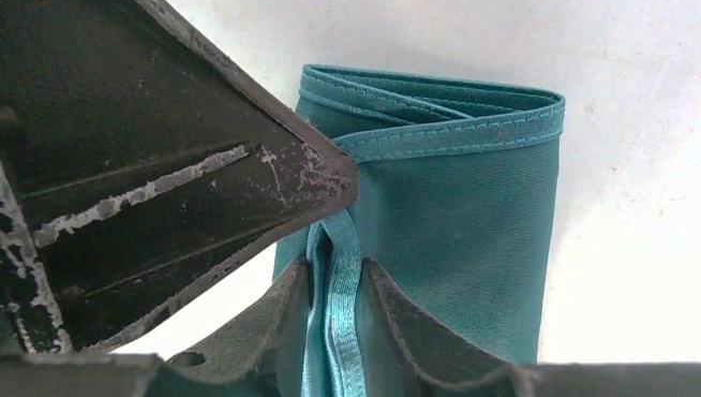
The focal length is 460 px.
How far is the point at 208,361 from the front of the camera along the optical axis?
0.238 ft

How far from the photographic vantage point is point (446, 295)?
0.460 feet

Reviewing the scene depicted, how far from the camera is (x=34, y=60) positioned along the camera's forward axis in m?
0.069

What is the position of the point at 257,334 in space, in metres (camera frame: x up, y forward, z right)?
(-0.026, 0.087, -0.018)

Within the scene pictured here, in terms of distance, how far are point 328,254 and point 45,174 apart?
0.085 m

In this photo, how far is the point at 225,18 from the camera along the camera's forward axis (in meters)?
0.146

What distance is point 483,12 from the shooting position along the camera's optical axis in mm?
137

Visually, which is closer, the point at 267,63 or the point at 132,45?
the point at 132,45

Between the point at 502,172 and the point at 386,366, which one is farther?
the point at 502,172

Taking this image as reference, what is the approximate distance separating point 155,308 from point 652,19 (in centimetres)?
14.8

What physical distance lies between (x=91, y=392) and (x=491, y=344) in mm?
132

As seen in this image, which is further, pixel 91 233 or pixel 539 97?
pixel 539 97

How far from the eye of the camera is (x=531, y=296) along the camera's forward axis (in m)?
0.143

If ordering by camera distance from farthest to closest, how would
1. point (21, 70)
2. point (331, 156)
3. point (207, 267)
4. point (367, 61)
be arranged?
point (367, 61), point (331, 156), point (207, 267), point (21, 70)

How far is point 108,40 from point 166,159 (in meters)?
0.022

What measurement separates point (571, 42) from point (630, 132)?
32 mm

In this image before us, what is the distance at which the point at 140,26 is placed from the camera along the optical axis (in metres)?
0.079

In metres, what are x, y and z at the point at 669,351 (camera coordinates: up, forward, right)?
(-0.051, 0.154, 0.107)

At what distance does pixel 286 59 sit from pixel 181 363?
0.103 meters

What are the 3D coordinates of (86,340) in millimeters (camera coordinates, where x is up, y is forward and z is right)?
(-24, 76, -45)

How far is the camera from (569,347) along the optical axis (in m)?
0.158

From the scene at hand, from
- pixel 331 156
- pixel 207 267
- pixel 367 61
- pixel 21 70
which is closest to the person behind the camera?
pixel 21 70

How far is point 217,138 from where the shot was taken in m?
0.094
